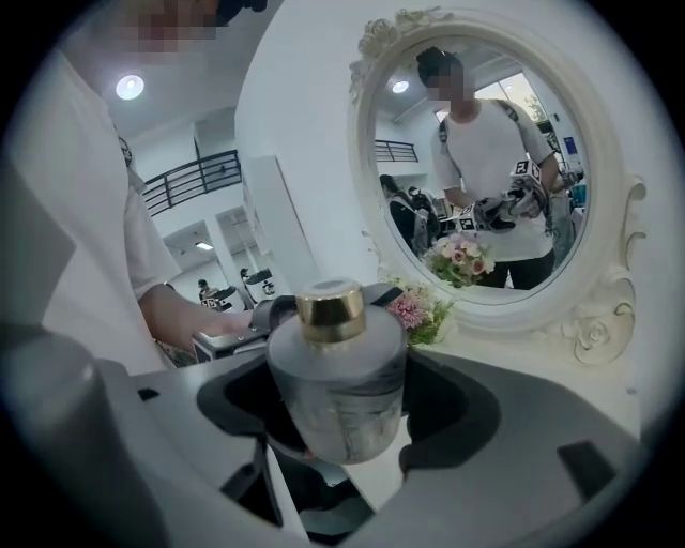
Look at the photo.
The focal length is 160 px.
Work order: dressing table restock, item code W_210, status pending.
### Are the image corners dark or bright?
The corners are dark, with a round fisheye-style view.

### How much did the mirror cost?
I can't tell the mirror's price from the photo.

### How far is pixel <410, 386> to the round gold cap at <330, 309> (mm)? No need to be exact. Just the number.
59

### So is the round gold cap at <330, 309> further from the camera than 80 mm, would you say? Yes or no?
no

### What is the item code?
W_210

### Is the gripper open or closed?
It looks partly open, with its jaws around a clear bottle.

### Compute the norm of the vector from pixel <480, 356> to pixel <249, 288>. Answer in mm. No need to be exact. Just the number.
2480

